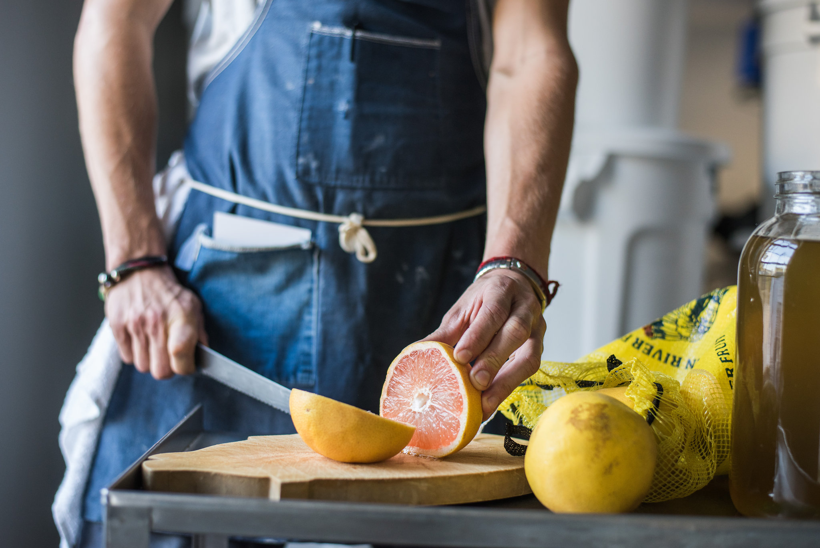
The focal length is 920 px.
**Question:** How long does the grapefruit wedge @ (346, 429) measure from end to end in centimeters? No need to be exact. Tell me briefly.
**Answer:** About 10 centimeters.

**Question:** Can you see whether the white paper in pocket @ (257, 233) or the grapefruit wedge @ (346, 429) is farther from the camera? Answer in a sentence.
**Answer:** The white paper in pocket lies farther out.

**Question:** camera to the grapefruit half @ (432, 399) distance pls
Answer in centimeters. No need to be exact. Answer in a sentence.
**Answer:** I'd say 86 centimeters.

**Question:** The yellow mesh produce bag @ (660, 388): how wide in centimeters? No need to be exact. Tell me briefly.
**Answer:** Roughly 22 centimeters.

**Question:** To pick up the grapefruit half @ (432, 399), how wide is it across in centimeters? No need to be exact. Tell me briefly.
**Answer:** Around 11 centimeters, I'd say.

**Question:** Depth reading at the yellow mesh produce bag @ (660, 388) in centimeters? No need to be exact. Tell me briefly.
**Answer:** 82 centimeters from the camera.

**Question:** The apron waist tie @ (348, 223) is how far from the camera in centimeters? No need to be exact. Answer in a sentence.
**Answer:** It's 114 centimeters away.

